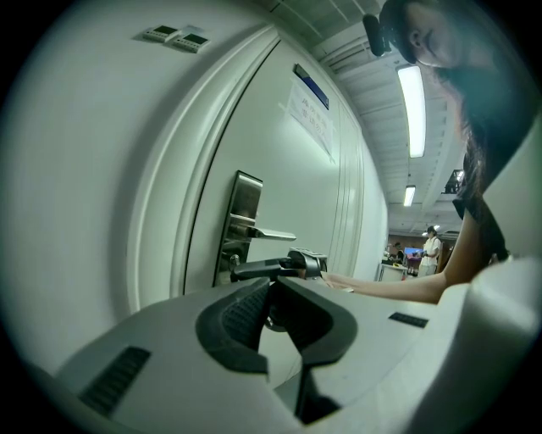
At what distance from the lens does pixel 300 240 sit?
1.386 ft

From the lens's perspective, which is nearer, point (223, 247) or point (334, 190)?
point (223, 247)

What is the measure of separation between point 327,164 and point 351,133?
61.3 centimetres

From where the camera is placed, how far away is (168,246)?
7.53 inches

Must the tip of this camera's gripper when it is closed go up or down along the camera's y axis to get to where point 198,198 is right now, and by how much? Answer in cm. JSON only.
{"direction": "up", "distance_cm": 8.6}

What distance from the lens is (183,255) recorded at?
21.3cm

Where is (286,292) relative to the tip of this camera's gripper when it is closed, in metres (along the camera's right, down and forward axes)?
(0.004, 0.004, -0.023)

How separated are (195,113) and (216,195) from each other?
17.7cm

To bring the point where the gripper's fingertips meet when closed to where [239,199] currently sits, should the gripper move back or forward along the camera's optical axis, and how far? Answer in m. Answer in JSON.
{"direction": "forward", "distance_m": 0.167}

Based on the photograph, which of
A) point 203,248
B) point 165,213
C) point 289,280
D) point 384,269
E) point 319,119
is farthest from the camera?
point 384,269

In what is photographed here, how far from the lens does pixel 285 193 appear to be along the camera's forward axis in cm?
37.3

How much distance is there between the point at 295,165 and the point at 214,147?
251 millimetres

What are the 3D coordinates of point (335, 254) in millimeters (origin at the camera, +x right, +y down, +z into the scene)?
(337, 206, 609)

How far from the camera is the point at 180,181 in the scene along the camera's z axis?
200 mm

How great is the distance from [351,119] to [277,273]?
1301 millimetres

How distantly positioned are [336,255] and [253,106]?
28.63 inches

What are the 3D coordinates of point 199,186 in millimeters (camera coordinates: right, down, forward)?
(-140, -56, 230)

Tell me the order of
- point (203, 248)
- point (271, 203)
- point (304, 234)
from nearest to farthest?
point (203, 248) → point (271, 203) → point (304, 234)

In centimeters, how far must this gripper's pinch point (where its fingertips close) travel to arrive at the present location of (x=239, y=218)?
19.0

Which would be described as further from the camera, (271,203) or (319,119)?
(319,119)

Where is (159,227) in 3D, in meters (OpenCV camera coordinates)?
(-0.189, 0.021, 0.177)

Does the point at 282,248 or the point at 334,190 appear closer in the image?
the point at 282,248

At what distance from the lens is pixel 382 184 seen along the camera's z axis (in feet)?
6.309

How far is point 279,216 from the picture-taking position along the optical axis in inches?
14.23

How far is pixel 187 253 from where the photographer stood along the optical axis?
0.717ft

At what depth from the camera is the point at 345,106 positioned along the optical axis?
0.765 meters

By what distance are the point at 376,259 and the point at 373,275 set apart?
0.936ft
